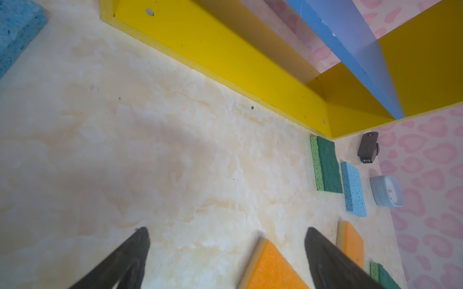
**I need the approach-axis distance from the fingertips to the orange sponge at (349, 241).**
Around 14.7 cm to go.

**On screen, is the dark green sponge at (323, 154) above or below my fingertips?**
The dark green sponge at (323, 154) appears above the fingertips in the 2D image.

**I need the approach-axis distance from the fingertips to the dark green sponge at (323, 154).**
Around 24.9 cm to go.

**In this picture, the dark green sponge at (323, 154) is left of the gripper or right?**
Hmm, right.

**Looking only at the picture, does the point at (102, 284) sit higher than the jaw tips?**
No.

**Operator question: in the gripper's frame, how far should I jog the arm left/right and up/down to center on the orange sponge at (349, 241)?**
Go 25.6 cm to the right and 22.5 cm down.

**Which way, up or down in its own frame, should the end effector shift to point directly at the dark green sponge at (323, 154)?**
The gripper should go down.

